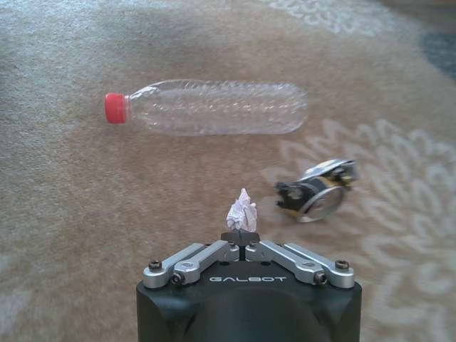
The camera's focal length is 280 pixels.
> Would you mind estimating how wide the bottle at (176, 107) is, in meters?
0.060 m
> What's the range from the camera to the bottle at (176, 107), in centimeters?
29.8 cm
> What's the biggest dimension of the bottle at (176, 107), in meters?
0.224 m
